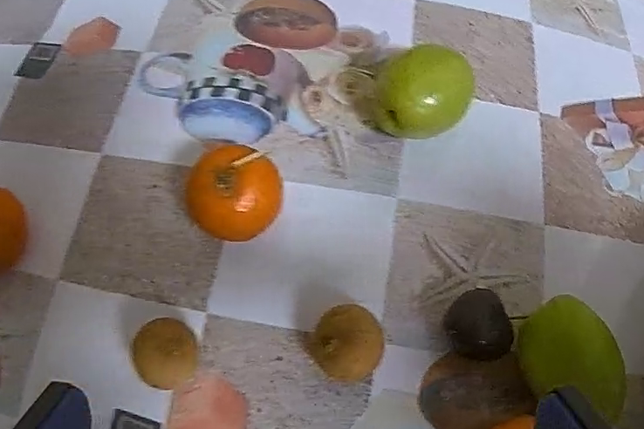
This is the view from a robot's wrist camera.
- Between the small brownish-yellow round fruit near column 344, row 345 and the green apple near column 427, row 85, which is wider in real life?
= green apple
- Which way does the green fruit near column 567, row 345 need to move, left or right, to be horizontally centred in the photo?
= left
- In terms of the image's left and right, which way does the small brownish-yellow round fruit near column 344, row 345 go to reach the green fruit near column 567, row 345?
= right
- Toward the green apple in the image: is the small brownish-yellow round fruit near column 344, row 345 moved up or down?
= up
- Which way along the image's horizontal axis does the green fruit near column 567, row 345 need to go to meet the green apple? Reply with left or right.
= left
